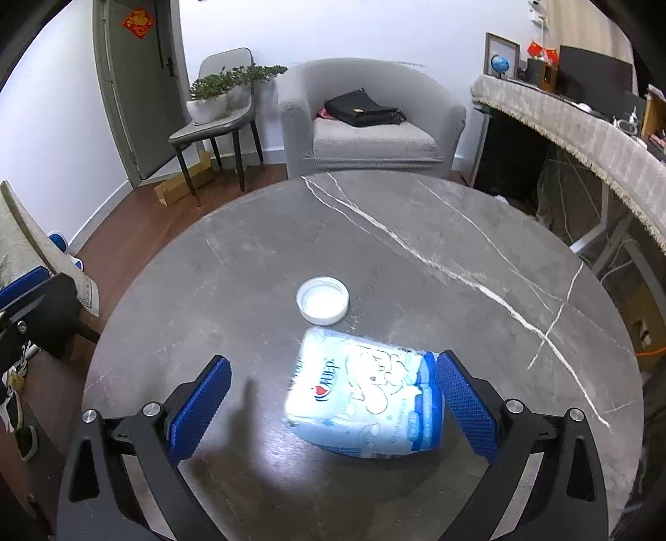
1. I'd like the distance from the camera to the grey chair at (x=238, y=116).
97.7 cm
2. Looking at this photo, would you say the surface at (x=407, y=470) is nearer to the camera than the grey armchair at (x=374, y=143)? Write 1 for yes and 0 for no.
1
3. Is it the case that the white lid at (x=322, y=301) lies farther from the camera than the pale blue-and-white tissue pack at (x=364, y=398)? Write 1 for yes and 0 for no.
1
4. Can you see whether the round grey marble table at (x=416, y=233) or the surface at (x=406, y=127) is farther from the camera?
the surface at (x=406, y=127)
